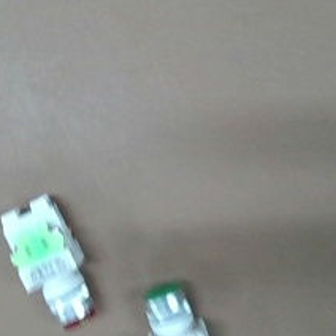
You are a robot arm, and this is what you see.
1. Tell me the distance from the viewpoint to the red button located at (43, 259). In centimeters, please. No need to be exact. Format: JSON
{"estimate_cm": 39}
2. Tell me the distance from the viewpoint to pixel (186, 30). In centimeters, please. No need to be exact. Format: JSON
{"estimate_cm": 40}
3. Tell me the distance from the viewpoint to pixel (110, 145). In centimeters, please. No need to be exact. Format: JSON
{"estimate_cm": 40}
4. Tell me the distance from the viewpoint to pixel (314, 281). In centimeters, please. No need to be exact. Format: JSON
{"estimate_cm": 41}
